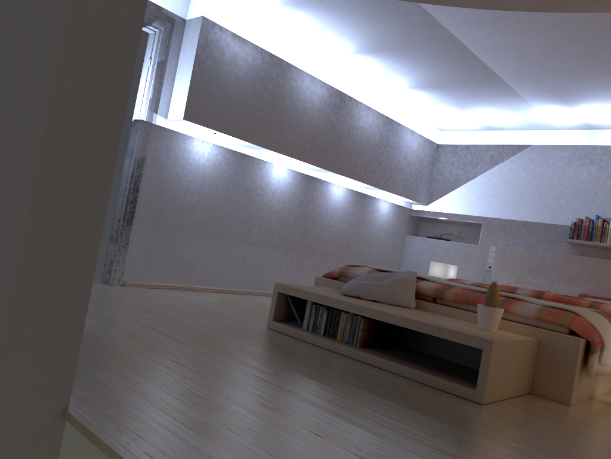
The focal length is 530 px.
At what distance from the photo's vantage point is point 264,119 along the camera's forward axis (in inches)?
187

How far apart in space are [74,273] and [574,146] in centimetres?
577

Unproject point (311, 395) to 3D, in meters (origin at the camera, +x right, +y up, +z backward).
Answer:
(0.02, -0.67, -2.13)

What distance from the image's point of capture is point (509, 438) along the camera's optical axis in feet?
6.68

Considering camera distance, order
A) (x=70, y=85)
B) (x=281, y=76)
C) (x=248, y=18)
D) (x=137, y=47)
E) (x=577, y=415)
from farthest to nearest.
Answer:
1. (x=281, y=76)
2. (x=248, y=18)
3. (x=577, y=415)
4. (x=137, y=47)
5. (x=70, y=85)

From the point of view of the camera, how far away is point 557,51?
404cm

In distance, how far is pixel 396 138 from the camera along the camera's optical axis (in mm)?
6294

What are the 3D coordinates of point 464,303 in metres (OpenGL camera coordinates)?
(1.01, -0.47, -3.38)

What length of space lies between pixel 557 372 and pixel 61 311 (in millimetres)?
2539

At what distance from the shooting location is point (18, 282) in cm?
140

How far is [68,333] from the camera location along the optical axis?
1.51 meters

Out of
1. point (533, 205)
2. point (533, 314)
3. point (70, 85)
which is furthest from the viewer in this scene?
point (533, 205)

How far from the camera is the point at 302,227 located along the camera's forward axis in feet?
18.4

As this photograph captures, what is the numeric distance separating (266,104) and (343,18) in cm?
103

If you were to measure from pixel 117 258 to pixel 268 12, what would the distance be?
2309 mm

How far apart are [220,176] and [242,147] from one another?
364 mm

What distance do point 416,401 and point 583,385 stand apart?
1253mm

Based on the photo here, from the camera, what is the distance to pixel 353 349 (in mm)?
3007

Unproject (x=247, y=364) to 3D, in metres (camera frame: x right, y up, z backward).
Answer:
(-0.27, -0.62, -2.43)

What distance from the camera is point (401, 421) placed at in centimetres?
200

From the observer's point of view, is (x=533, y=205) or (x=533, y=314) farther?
(x=533, y=205)

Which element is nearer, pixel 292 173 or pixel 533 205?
pixel 292 173

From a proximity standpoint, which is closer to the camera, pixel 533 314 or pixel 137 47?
pixel 137 47
